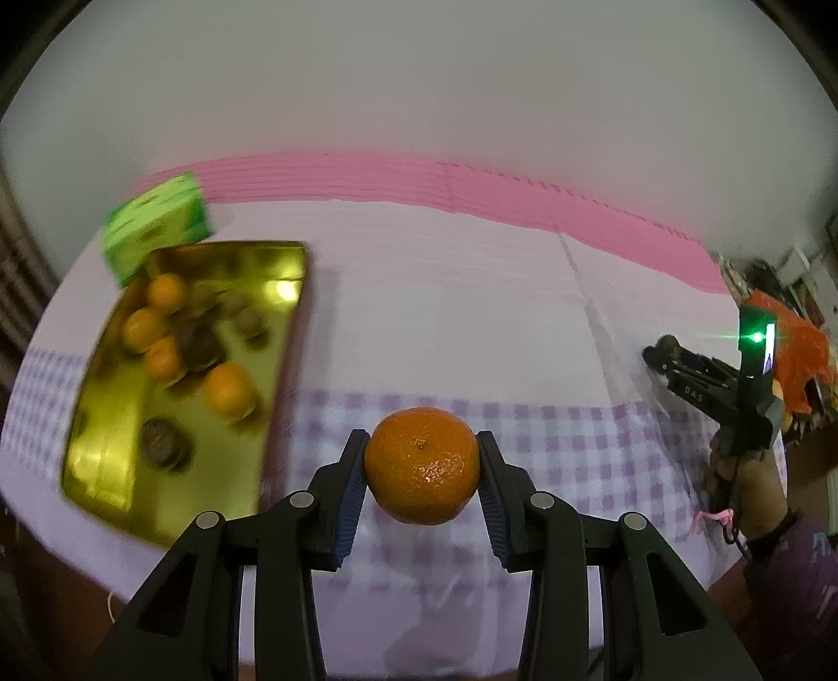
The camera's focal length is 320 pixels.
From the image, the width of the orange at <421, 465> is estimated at 3.8 cm.
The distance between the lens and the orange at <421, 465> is 9.3 cm.
